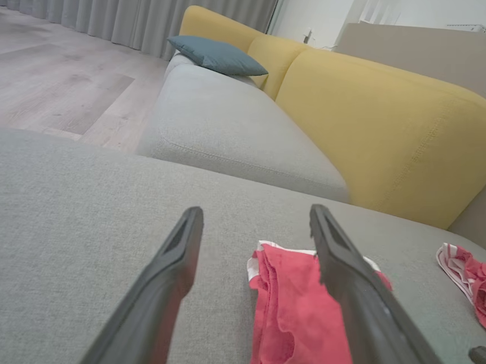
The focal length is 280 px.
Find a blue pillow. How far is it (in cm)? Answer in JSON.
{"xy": [217, 56], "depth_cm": 156.7}
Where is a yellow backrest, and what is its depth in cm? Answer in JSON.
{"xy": [390, 128], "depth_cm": 74.4}
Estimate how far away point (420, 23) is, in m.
1.485
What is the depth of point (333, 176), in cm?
77.4
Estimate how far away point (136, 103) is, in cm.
168.4
